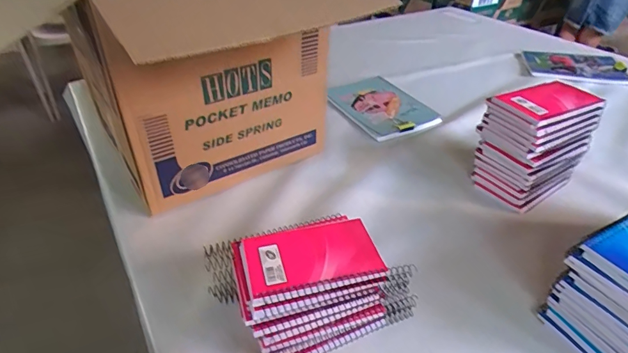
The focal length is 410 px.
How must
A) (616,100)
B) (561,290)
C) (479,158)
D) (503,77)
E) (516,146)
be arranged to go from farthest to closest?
(503,77) > (616,100) > (479,158) > (516,146) > (561,290)

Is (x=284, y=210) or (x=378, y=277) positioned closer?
(x=378, y=277)

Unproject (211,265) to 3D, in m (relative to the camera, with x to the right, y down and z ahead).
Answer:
(-0.111, 0.096, 0.446)

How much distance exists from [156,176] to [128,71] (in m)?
0.208

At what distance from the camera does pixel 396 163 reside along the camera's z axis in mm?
687

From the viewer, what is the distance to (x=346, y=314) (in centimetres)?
41.2

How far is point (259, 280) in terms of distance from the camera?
0.383 m

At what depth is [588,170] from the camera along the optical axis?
676mm

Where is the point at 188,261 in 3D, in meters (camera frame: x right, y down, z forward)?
(-0.153, 0.104, 0.502)

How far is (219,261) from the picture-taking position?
1.465ft

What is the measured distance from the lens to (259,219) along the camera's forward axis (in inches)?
23.51

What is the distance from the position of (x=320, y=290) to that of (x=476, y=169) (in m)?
0.380

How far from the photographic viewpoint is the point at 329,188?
0.628m

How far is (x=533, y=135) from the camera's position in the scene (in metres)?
0.533

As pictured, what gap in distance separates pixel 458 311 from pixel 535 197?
10.18 inches

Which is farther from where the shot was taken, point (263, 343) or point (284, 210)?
point (284, 210)

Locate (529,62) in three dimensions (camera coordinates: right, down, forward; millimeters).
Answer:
(546, -290, 1042)

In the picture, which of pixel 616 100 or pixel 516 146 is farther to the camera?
pixel 616 100

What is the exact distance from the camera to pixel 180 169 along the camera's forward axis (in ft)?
1.836

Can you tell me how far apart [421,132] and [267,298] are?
505mm

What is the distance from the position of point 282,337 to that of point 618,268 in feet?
1.026

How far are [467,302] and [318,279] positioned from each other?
19.8cm

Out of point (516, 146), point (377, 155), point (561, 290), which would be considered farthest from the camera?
point (377, 155)
